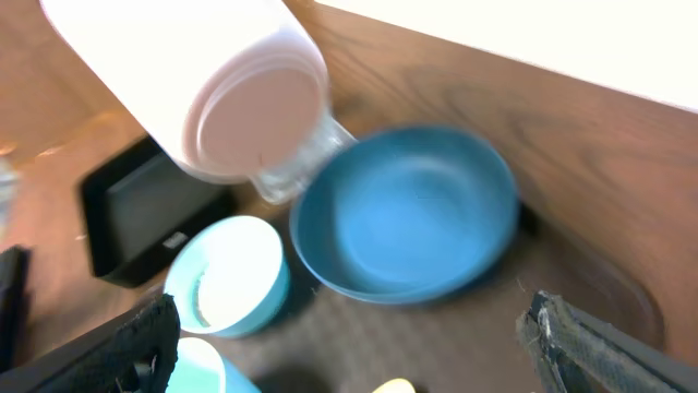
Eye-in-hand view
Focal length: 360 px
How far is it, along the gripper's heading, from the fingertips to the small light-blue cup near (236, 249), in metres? 0.26 metres
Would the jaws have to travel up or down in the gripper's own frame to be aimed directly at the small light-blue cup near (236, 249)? down
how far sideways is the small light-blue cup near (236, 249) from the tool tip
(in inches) left: 5 inches
